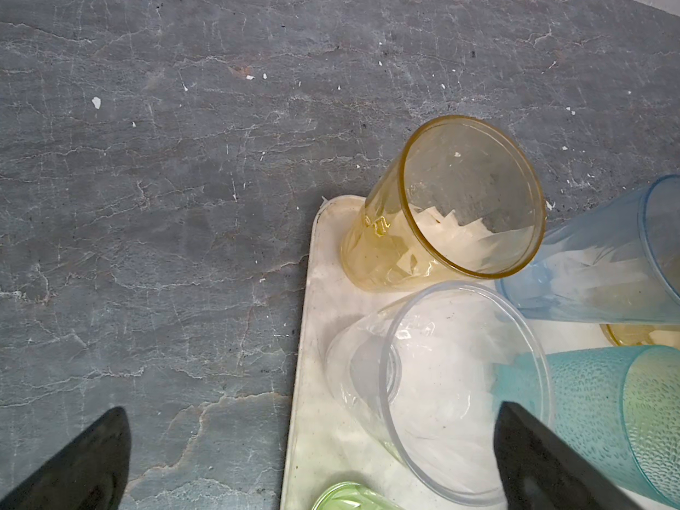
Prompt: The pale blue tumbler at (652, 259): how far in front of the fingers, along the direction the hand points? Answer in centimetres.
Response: around 11.0 cm

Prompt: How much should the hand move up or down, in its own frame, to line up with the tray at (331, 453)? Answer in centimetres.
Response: down: 17.1 cm

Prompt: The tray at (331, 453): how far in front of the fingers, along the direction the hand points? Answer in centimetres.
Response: around 10.5 cm

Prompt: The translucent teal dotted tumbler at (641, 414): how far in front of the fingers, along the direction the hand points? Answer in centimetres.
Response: around 7.4 cm

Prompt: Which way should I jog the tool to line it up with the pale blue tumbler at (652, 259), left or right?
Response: right

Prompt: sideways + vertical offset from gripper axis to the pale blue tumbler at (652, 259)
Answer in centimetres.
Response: right: 18.7 cm, down: 2.0 cm

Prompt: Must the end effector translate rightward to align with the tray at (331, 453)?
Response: yes

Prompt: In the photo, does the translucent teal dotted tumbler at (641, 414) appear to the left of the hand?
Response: no

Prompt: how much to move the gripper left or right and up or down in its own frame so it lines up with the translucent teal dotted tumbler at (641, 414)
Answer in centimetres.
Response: right: 18.1 cm, down: 9.2 cm

